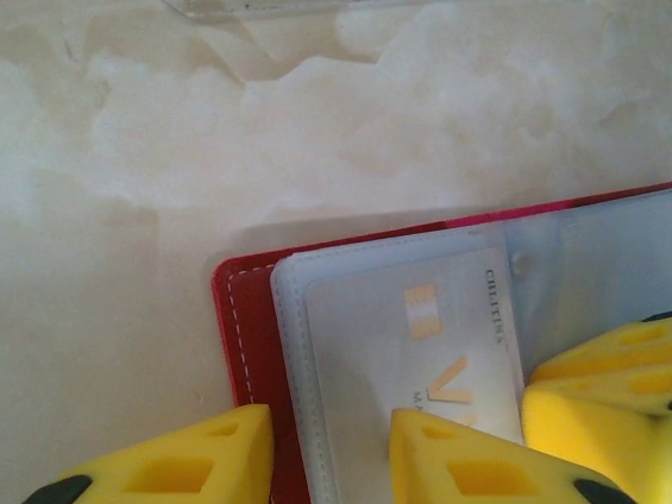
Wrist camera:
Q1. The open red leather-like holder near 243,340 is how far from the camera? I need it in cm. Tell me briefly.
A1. The camera is 9.5 cm from the open red leather-like holder near 243,340.

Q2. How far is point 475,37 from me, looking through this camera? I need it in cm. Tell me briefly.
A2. The depth is 12.9 cm.

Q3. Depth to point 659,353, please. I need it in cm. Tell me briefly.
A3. 10.7 cm or so.

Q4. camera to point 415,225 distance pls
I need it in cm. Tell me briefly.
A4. 11.6 cm, roughly.

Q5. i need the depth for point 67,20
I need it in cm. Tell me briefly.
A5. 8.8 cm or so.

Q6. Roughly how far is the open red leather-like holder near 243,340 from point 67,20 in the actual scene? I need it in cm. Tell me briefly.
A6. It's about 7.0 cm.

